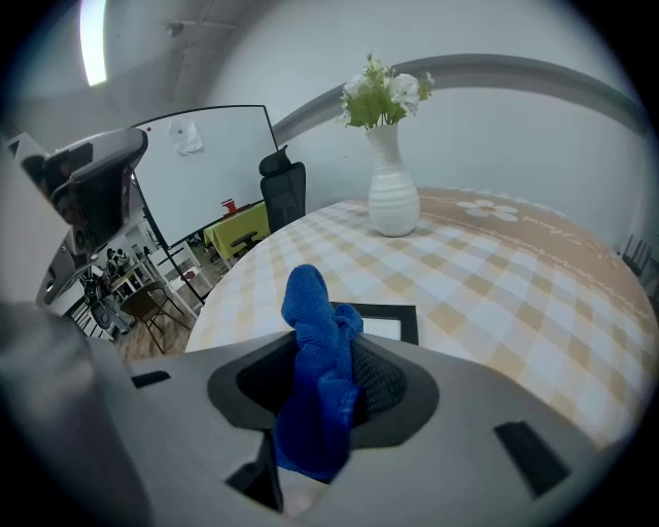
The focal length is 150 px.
How far is the spot at pixel (422,302) from where the picture was taken? Round it.
Answer: 0.15m
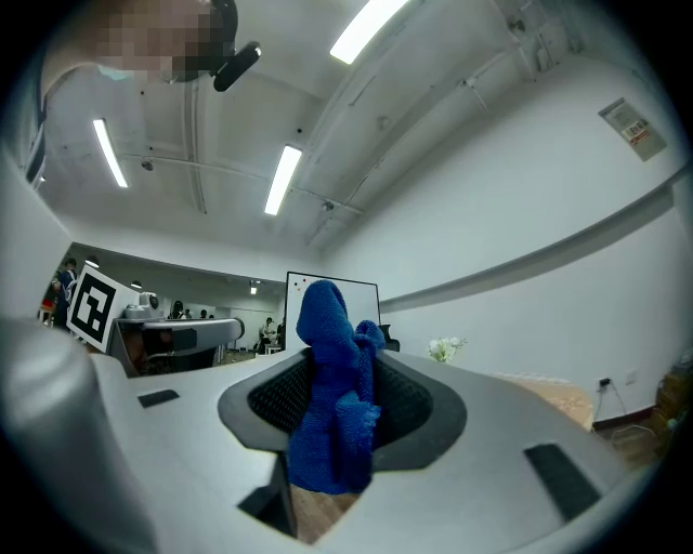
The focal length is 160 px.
How far is the spot at pixel (419,291) from where the picture was taken? Round it.
Answer: 1.67m
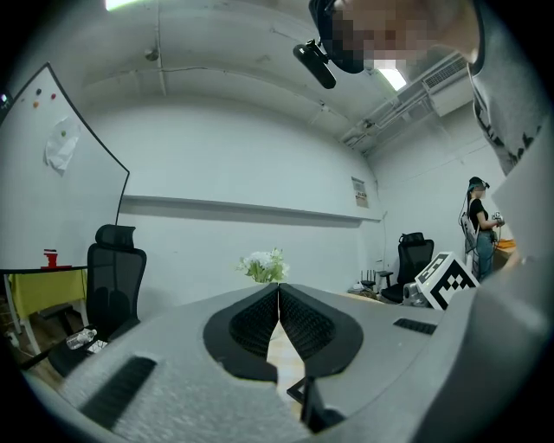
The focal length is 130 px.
How far is the spot at pixel (355,267) from where the picture was taken? Round it.
Answer: 1.83m
